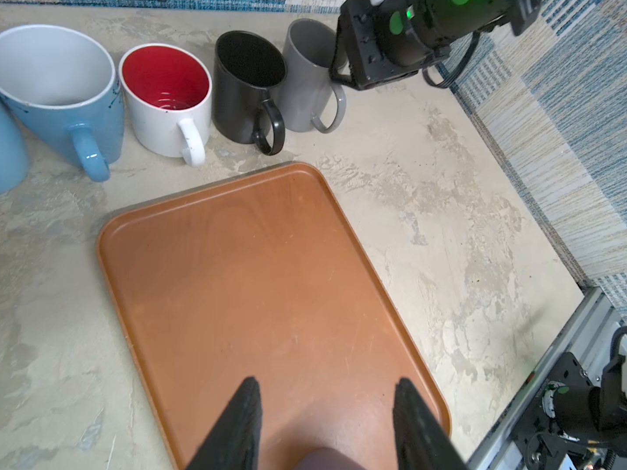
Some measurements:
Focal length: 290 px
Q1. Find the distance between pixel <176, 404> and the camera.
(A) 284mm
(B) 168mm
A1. A

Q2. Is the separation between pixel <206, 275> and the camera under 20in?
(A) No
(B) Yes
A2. B

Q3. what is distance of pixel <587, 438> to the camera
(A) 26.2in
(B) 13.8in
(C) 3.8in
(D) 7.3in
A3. B

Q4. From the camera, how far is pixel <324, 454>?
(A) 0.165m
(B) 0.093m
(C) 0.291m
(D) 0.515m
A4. C

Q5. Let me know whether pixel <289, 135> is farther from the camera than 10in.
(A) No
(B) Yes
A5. B

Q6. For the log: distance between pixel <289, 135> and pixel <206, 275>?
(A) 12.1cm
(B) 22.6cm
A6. B

